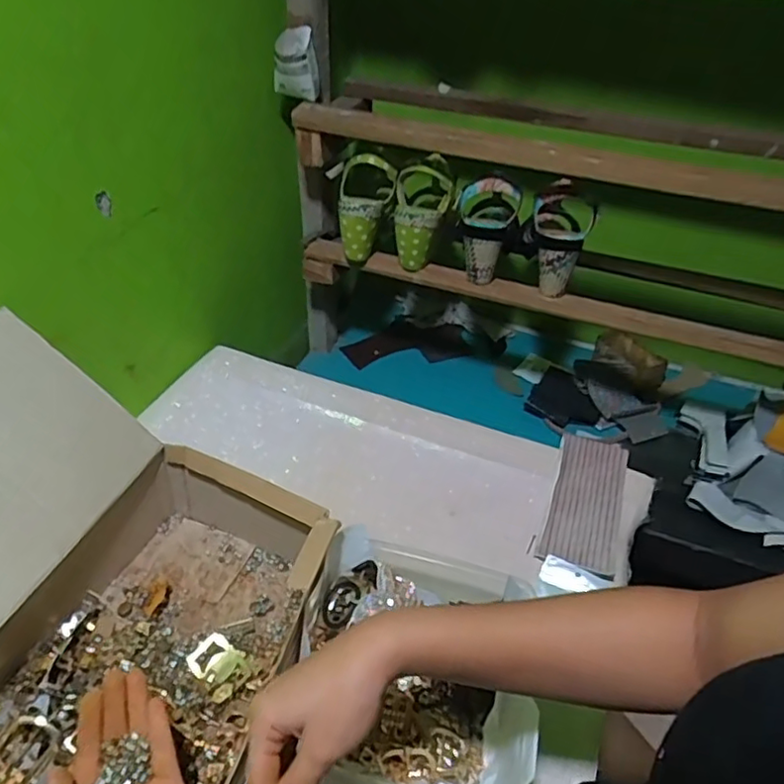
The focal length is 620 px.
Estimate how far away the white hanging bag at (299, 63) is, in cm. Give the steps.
Opposite edges: (303, 24), (303, 100)
Real span ~ 10.0 cm
Span in pixels = 100 - 24 = 76 px
Depth = focal length * real span / span in pixels = 620 * 10.0 / 76 = 81.6 cm
